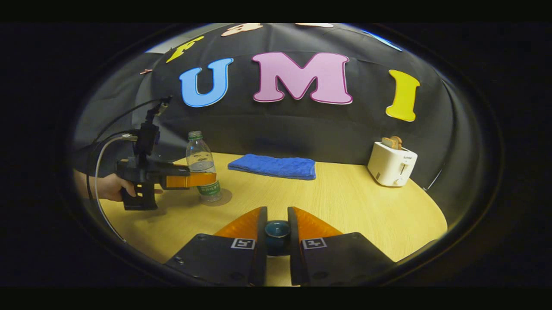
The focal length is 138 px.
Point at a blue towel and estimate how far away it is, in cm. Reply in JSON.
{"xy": [273, 166], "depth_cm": 54.8}
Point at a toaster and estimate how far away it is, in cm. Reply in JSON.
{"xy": [391, 163], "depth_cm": 34.4}
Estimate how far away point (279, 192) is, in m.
0.404
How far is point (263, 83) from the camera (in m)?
0.484
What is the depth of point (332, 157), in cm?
60.4
